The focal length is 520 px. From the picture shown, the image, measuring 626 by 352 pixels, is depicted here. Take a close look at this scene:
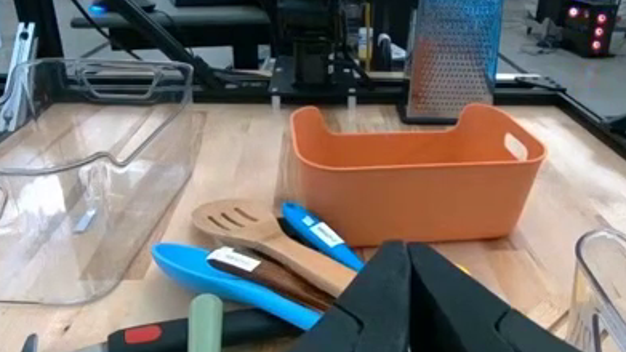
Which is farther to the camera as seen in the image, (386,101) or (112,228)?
(386,101)

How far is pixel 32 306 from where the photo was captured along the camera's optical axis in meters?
0.37

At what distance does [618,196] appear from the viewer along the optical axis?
0.50 meters

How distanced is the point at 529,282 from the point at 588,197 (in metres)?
0.17

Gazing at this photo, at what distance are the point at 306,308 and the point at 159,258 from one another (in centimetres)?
11.0

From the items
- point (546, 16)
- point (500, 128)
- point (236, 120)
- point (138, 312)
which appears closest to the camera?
point (138, 312)

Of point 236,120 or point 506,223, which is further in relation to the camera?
point 236,120

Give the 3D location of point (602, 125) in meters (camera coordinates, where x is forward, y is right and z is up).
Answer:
(0.637, 0.370, 0.065)

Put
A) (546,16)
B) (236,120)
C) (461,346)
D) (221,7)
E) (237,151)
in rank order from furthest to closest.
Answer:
(546,16) > (221,7) > (236,120) > (237,151) > (461,346)

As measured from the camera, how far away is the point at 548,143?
0.62 m

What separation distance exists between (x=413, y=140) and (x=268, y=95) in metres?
0.28

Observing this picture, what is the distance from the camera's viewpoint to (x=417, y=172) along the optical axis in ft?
1.31

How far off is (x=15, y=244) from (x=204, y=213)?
0.14 m

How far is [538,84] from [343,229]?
1.737 ft

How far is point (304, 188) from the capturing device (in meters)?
0.41

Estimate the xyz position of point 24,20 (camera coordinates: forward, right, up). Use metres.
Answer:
(0.705, -0.370, 0.202)

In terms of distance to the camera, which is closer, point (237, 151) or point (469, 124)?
point (469, 124)

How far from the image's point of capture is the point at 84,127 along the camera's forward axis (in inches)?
26.06

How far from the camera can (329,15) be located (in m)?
0.68

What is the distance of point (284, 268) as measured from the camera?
0.37 metres

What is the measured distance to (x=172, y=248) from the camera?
38.4 centimetres

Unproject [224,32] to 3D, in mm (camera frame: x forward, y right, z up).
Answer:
(1025, -167, 277)

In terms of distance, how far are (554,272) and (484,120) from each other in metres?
0.17
